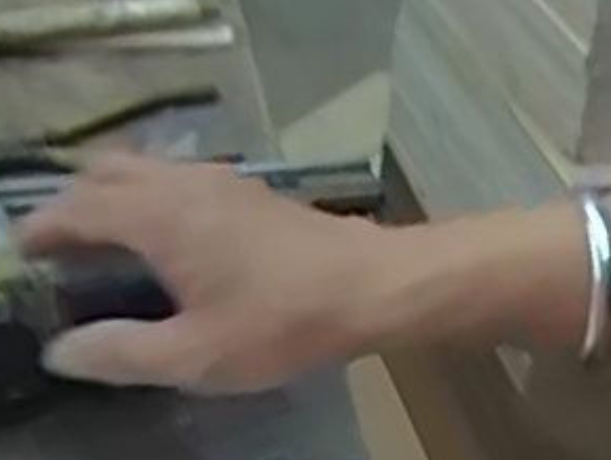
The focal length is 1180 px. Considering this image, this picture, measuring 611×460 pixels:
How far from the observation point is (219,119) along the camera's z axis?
0.738 m

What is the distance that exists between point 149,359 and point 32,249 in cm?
7.3

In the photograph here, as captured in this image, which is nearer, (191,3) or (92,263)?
(92,263)

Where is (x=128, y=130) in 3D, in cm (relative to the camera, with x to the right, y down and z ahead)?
(-10.2, -5.7, 69.1)

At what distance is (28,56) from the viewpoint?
2.530ft

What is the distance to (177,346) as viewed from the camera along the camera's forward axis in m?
0.400

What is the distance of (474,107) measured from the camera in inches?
37.49

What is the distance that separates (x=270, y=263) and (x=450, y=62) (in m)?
0.560

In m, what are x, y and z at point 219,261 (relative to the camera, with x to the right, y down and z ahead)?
(-0.028, 0.010, 0.382)

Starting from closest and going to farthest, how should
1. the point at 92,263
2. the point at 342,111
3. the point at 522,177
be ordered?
1. the point at 92,263
2. the point at 522,177
3. the point at 342,111

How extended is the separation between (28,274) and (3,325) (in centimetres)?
2.2

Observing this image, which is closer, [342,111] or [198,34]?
[198,34]

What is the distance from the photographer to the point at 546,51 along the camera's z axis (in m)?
0.974

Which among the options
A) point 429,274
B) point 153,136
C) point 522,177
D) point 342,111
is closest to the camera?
point 429,274

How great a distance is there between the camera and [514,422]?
710mm

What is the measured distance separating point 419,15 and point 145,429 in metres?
0.467

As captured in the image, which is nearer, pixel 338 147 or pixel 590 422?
pixel 590 422

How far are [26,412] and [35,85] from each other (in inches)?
12.53

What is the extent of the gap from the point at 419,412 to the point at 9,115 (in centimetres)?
29.2

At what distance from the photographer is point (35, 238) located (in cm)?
44.0

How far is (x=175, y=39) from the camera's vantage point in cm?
77.4

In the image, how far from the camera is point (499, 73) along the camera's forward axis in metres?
0.951

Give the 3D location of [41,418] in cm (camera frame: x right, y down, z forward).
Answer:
(-10.8, 7.7, 47.9)
